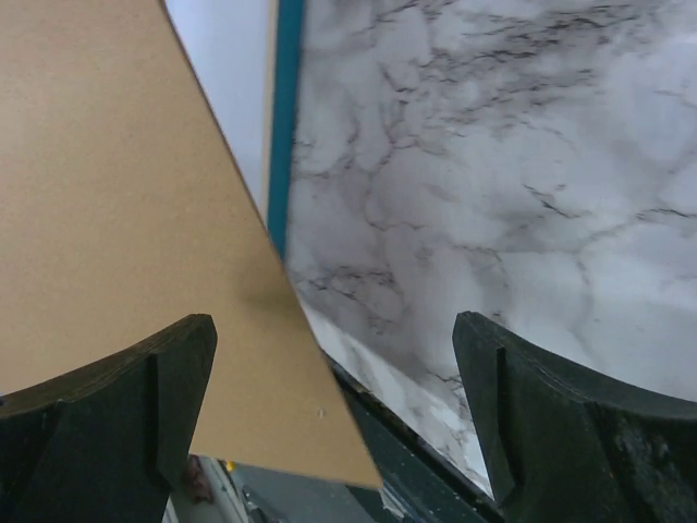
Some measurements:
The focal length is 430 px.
The estimated depth of pixel <638, 57> from the camera is 14.6 cm.
The scene depth at pixel <647, 409> is 6.4 cm.
Pixel <81, 234> is at a depth of 18.9 cm.
Of pixel <520, 429> and pixel <675, 299>, the more distant from the viewpoint is pixel <675, 299>.
The camera sees pixel <648, 111> at a depth of 14.8 cm.
The depth of pixel <387, 151> is 26.3 cm.
